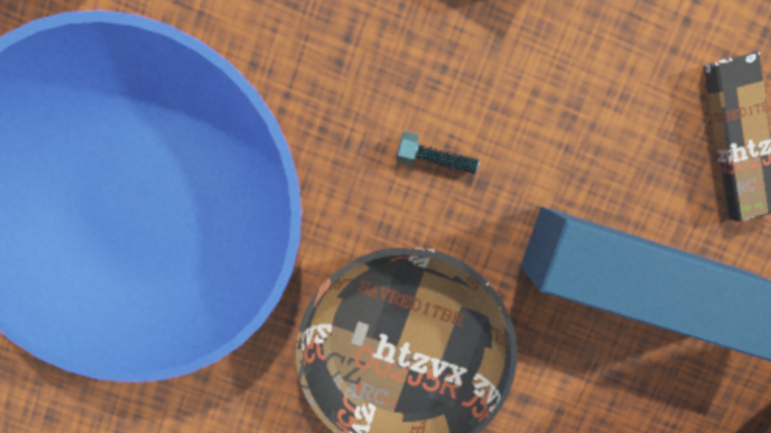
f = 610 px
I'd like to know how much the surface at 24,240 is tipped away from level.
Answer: Roughly 48°.
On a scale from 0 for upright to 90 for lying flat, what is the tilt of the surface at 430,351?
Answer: Roughly 90°.
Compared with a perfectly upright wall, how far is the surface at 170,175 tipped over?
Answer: Roughly 90°.
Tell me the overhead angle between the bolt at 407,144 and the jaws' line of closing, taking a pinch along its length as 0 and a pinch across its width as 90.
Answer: Roughly 16°.
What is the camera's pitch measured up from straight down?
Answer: Roughly 8°.
